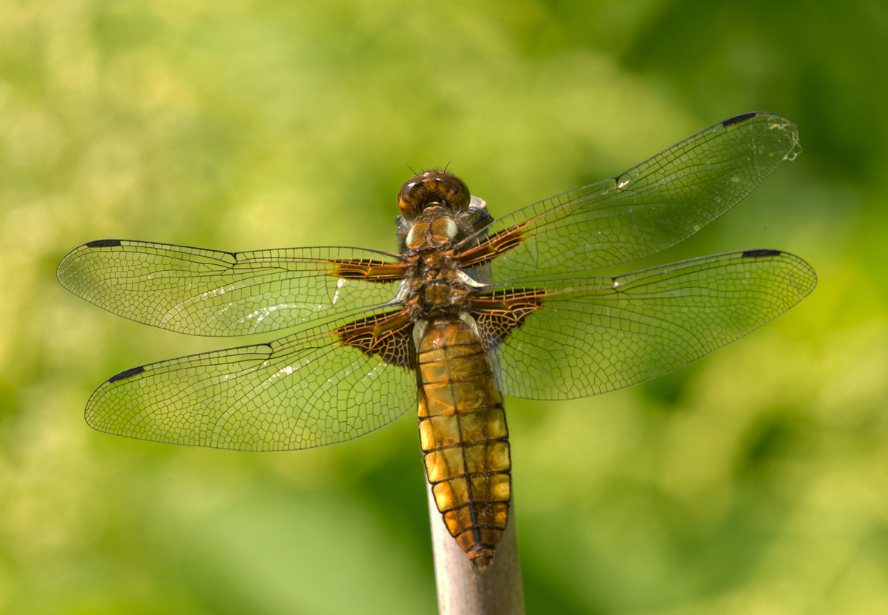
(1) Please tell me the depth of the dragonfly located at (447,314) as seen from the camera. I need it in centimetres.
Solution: I'd estimate 7.8 centimeters.
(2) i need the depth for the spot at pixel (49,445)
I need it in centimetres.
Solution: Depth: 11.5 centimeters.
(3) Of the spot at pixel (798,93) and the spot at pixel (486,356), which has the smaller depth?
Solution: The spot at pixel (486,356) is the nearer one.
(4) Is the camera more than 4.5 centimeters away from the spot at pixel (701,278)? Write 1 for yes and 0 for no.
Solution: 1
